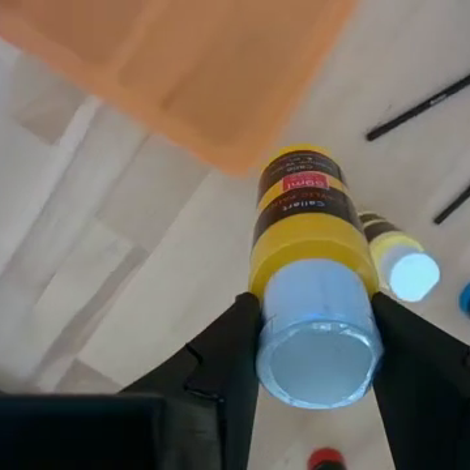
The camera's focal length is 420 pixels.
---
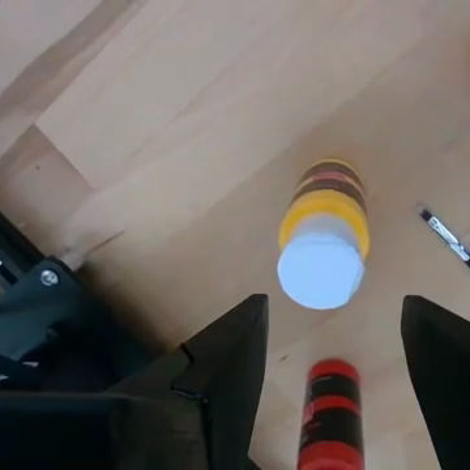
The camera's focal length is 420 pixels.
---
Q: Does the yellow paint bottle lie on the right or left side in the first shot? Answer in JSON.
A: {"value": "right"}
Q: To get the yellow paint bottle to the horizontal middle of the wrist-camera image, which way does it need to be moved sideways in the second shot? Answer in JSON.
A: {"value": "left"}
